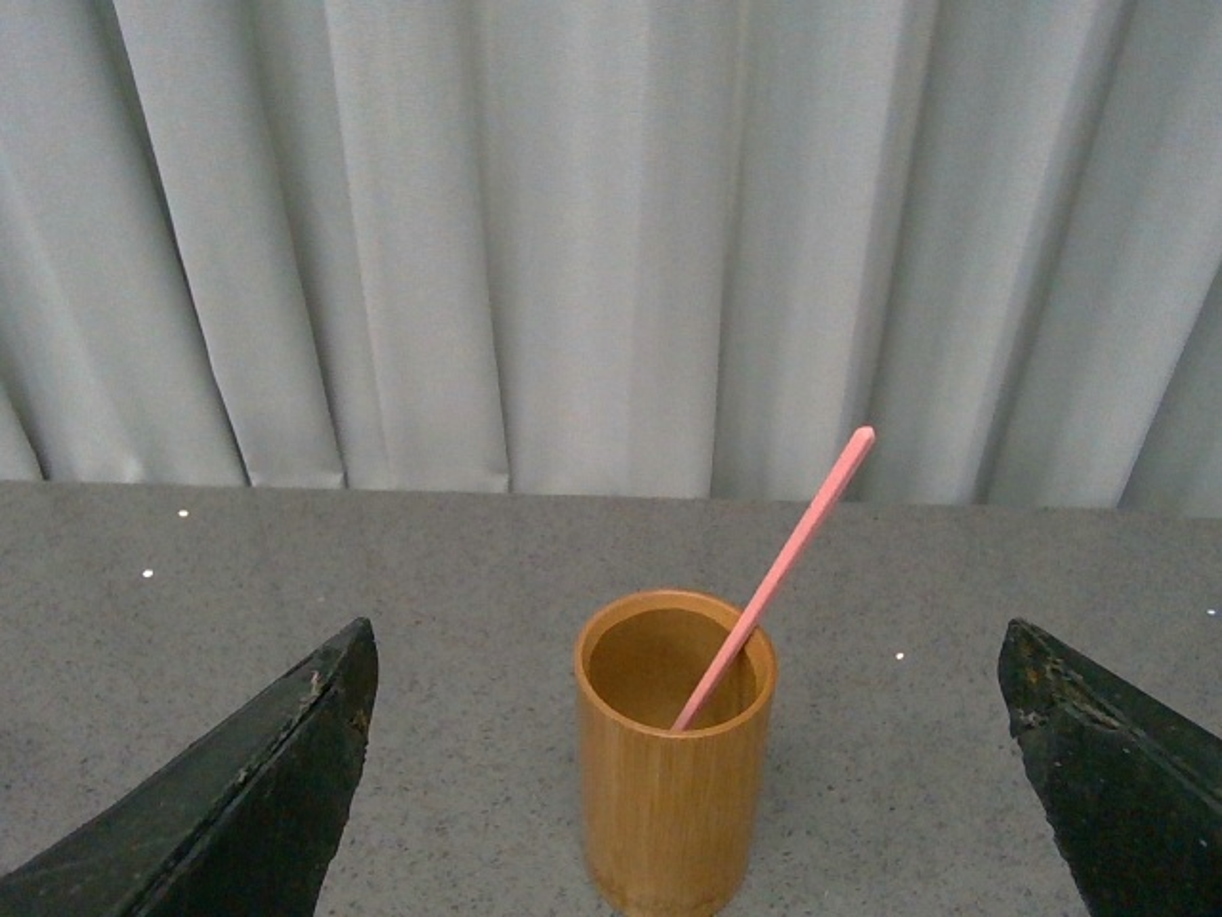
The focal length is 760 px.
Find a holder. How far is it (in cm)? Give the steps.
Location: (673, 774)
Opposite edges: (581, 753), (764, 753)
Size in the image = 764 − 581 = 183 px
True size ≈ 7.4 cm
Distance = focal length × true size / size in the image = 760 × 7.4 / 183 = 30.7 cm
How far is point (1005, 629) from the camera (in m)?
0.505
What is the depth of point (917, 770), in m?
0.410
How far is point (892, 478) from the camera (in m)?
0.678
